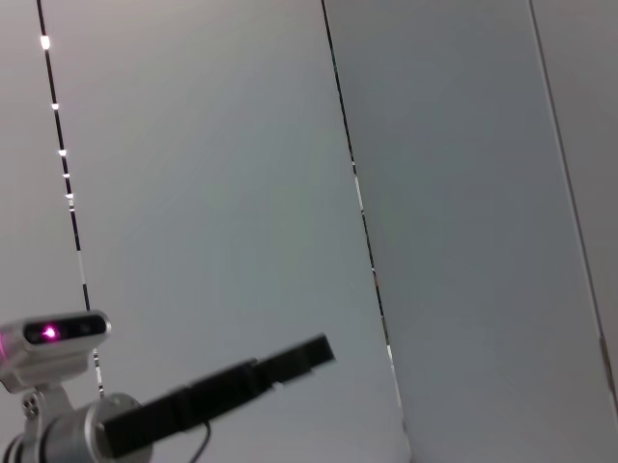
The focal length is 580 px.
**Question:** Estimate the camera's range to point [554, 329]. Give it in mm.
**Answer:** It's 563 millimeters away.

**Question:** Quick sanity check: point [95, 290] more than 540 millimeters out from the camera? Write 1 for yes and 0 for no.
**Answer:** 1

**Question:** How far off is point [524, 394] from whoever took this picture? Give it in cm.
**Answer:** It's 61.6 centimeters away.

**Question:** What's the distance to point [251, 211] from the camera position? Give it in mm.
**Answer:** 820 millimeters from the camera.

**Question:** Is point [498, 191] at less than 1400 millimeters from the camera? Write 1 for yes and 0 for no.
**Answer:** 1

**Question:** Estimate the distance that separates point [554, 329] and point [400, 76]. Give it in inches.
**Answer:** roughly 14.3 inches

